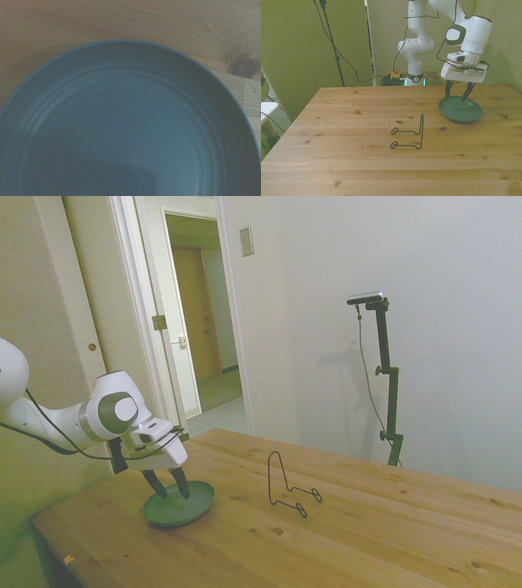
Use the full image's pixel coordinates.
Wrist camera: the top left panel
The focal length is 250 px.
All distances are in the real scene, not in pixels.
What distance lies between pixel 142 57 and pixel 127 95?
1.30 inches

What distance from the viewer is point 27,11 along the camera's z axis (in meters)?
0.20

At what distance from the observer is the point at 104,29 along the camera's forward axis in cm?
21.2

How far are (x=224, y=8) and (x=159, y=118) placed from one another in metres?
0.13

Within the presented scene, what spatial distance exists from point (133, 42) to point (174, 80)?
0.05 m

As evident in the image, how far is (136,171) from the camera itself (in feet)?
0.63

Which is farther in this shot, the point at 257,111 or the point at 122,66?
the point at 257,111

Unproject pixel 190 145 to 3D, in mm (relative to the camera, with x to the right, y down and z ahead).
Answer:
(51, 37, 206)

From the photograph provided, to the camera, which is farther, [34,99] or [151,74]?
[151,74]

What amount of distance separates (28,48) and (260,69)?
0.21 metres

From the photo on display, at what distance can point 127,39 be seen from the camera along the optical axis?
0.21 m

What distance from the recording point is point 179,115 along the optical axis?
208 millimetres

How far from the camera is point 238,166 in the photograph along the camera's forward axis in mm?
202

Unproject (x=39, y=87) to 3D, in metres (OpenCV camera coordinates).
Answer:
(-0.062, -0.010, 0.172)

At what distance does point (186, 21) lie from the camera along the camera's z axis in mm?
232

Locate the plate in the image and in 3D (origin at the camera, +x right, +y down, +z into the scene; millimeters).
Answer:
(122, 122), at (-5, 17, 197)

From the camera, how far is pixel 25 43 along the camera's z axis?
194mm

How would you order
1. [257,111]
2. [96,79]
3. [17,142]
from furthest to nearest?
1. [257,111]
2. [96,79]
3. [17,142]
